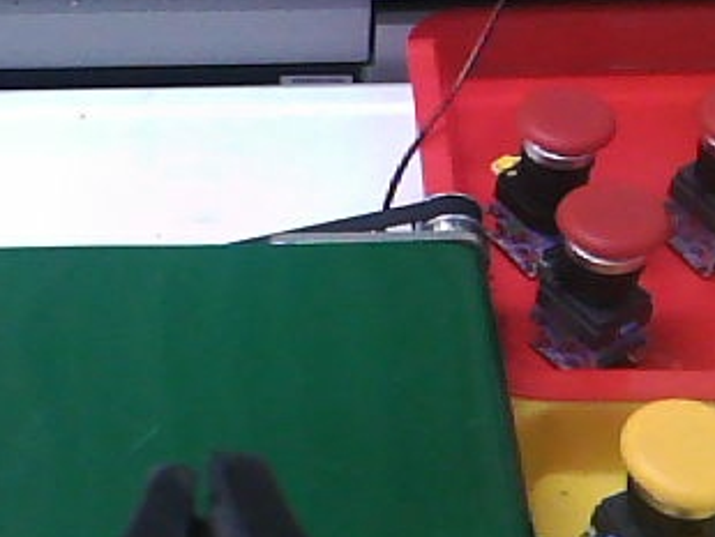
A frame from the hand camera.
Do you know how wide the red cap seen at (563, 118) is in inches? Leave out the unit.
Answer:
1.4
